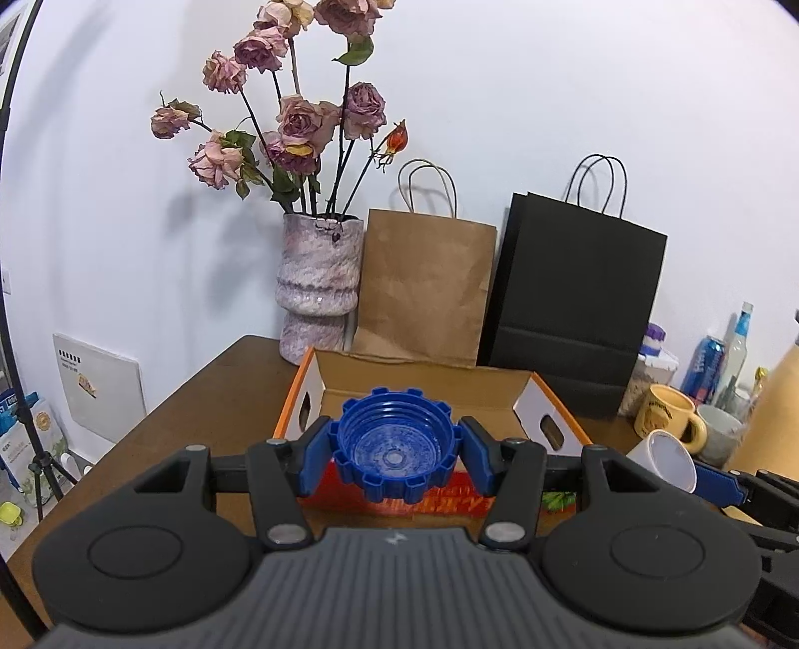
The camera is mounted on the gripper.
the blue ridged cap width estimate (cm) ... 4.9
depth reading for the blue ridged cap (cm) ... 14.8
